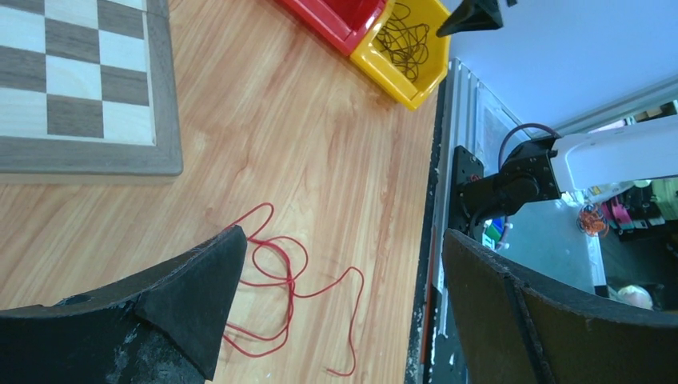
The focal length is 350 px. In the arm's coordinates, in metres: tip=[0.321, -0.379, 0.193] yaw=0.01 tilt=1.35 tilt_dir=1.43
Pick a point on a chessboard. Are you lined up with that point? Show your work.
Chessboard: at (90, 119)
Where the gripper would land if lowered vertically: (220, 287)
Error right in the image ≈ -0.117 m
Error up in the image ≈ 0.101 m
Image right, in the arm's axes = (cos(yaw), sin(yaw)) = (cos(0.01), sin(0.01)) = (1.000, 0.010)
Image up, in the arm's axes = (-sin(yaw), cos(yaw)) = (-0.010, 1.000)
Move = error right × image right + error up × image up = -0.117 × (1.000, 0.010) + 0.101 × (-0.010, 1.000) = (-0.118, 0.100) m
New position = tip + move = (0.321, -0.379) + (-0.118, 0.100) = (0.203, -0.279) m
Length of the move = √((-0.118)² + 0.100²) = 0.155 m
Lined up (within 0.02 m)? 0.155 ≥ 0.02, so no
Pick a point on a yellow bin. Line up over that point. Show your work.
Yellow bin: at (410, 96)
Where the gripper would land if lowered vertically: (220, 287)
Error right in the image ≈ 0.207 m
Error up in the image ≈ 0.272 m
Image right, in the arm's axes = (cos(yaw), sin(yaw)) = (cos(0.01), sin(0.01)) = (1.000, 0.010)
Image up, in the arm's axes = (-sin(yaw), cos(yaw)) = (-0.010, 1.000)
Move = error right × image right + error up × image up = 0.207 × (1.000, 0.010) + 0.272 × (-0.010, 1.000) = (0.204, 0.274) m
New position = tip + move = (0.321, -0.379) + (0.204, 0.274) = (0.525, -0.105) m
Length of the move = √(0.204² + 0.274²) = 0.342 m
Lined up before moving (within 0.02 m)? 0.342 ≥ 0.02, so no
